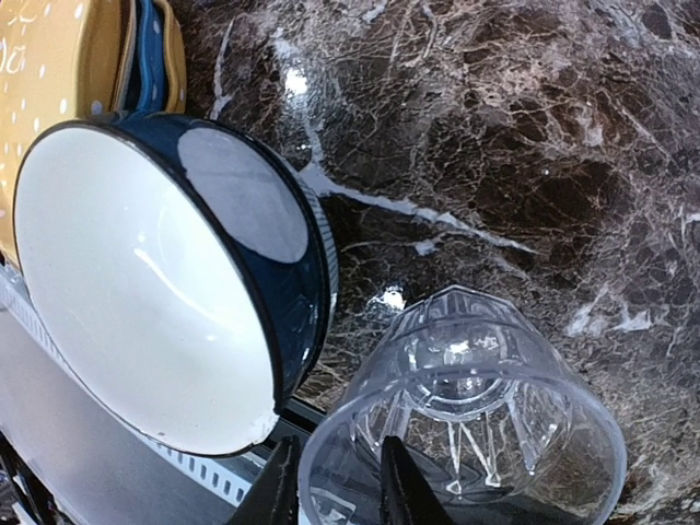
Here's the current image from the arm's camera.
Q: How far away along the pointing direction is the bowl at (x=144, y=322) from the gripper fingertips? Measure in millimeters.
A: 48 millimeters along the approach axis.
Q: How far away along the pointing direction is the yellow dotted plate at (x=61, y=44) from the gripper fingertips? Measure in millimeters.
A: 97 millimeters along the approach axis.
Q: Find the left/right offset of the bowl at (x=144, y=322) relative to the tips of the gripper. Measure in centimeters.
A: Probably 7.8 centimeters left.
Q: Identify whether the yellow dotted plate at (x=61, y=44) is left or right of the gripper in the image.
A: Going by the photo, left.
